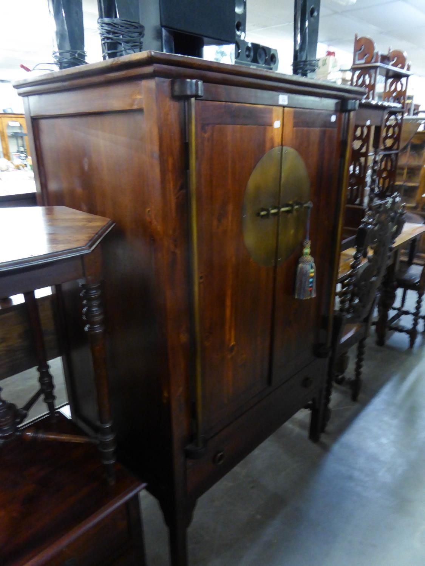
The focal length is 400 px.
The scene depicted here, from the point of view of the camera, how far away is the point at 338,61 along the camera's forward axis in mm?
3486

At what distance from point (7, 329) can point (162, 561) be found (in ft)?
3.30

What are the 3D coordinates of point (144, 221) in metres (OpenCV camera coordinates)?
(-0.16, -0.15, 0.95)

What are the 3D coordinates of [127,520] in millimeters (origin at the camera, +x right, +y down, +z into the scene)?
(-235, 663, 1116)

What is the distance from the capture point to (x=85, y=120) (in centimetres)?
104

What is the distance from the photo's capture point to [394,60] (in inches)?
116

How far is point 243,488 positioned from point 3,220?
1.49 m

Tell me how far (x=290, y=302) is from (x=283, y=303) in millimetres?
52

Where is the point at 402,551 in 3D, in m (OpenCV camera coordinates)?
(0.71, 1.01, 1.51)

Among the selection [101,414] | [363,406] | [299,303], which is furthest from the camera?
[363,406]

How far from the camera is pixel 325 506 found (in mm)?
1694

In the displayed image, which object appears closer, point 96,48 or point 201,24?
point 201,24

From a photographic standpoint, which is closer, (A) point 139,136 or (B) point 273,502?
(A) point 139,136

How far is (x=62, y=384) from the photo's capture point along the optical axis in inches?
98.0

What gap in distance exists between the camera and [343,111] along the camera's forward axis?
1.45m

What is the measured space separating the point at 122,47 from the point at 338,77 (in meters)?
2.93

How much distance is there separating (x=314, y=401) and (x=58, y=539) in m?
1.29

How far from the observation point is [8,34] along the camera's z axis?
4.45 meters

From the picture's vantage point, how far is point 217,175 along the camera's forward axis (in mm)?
1034

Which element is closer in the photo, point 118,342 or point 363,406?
point 118,342

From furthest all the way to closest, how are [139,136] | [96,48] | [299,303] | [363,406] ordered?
[96,48]
[363,406]
[299,303]
[139,136]

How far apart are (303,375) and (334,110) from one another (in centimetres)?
104

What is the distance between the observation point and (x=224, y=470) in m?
1.36
